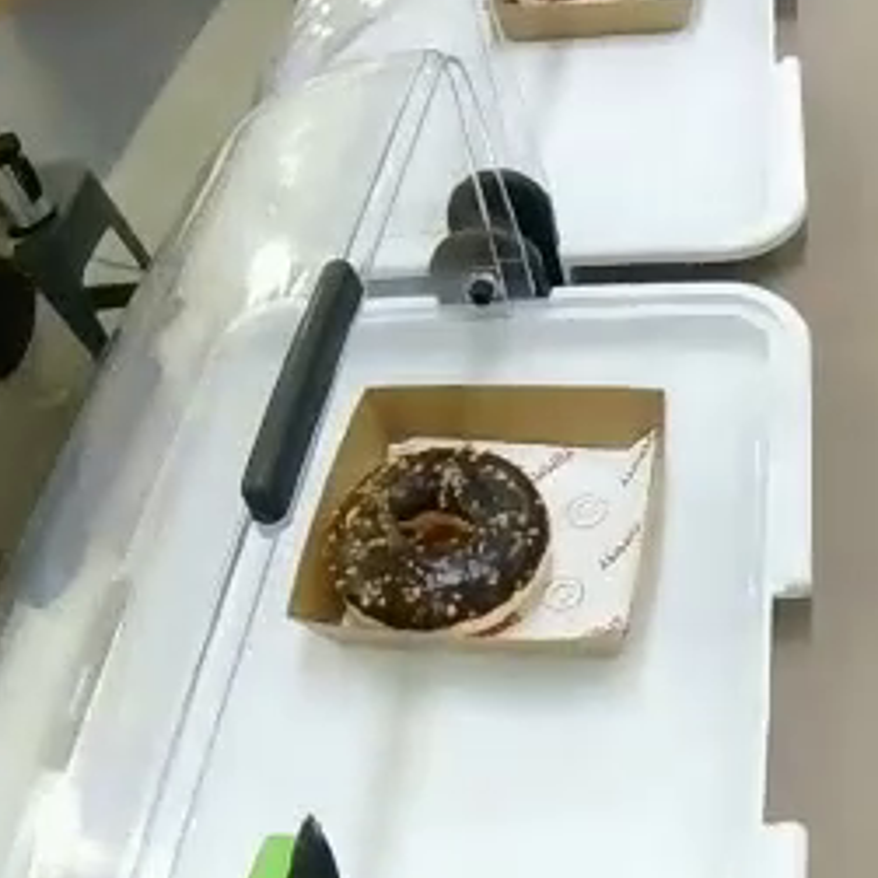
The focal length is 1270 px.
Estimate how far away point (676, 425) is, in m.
0.57
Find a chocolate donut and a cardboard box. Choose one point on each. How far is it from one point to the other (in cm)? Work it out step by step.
Chocolate donut: at (439, 543), depth ≈ 52.0 cm
Cardboard box: at (592, 442), depth ≈ 57.2 cm
Difference in the image plane ≈ 7.7 cm
Depth difference = 57.2 - 52.0 = 5.2 cm
Distance = √(difference in the image plane² + depth difference²) = √(7.7² + 5.2²) = 9.3 cm
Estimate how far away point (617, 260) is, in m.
0.64
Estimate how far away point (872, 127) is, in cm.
72.2
